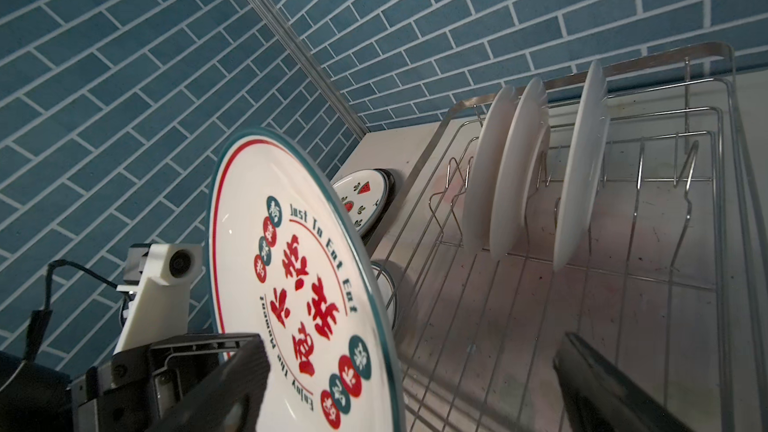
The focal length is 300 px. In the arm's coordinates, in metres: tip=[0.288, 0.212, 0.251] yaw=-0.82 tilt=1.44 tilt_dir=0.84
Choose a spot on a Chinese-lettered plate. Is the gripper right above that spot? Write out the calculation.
Chinese-lettered plate: pixel (293, 286)
Spot straight below the gripper: below the image
Offset right in the image: about -0.073 m
Offset up in the image: about 0.053 m
Image right, in the arm's axes = (cos(yaw), sin(yaw)) = (cos(-0.82), sin(-0.82)) = (0.682, -0.731)
Image up, in the arm's axes = (-sin(yaw), cos(yaw)) = (0.731, 0.682)
Move = offset right * image right + offset up * image up = -0.073 * (0.682, -0.731) + 0.053 * (0.731, 0.682) = (-0.011, 0.090) m
New position = tip + move = (0.288, 0.212) + (-0.011, 0.090) = (0.277, 0.302) m
Length of the move = sqrt((-0.011)^2 + 0.090^2) = 0.091 m
Lined up (within 0.02 m)? 0.091 >= 0.02, so no
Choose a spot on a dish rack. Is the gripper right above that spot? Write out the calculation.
Dish rack: pixel (664, 290)
Spot straight below the gripper: below the image
Offset right in the image: about 0.128 m
Offset up in the image: about 0.115 m
Image right, in the arm's axes = (cos(yaw), sin(yaw)) = (cos(-0.82), sin(-0.82)) = (0.682, -0.731)
Image up, in the arm's axes = (-sin(yaw), cos(yaw)) = (0.731, 0.682)
Move = offset right * image right + offset up * image up = 0.128 * (0.682, -0.731) + 0.115 * (0.731, 0.682) = (0.171, -0.015) m
New position = tip + move = (0.288, 0.212) + (0.171, -0.015) = (0.459, 0.197) m
Length of the move = sqrt(0.171^2 + (-0.015)^2) = 0.172 m
Lined up (within 0.02 m)? 0.172 >= 0.02, so no
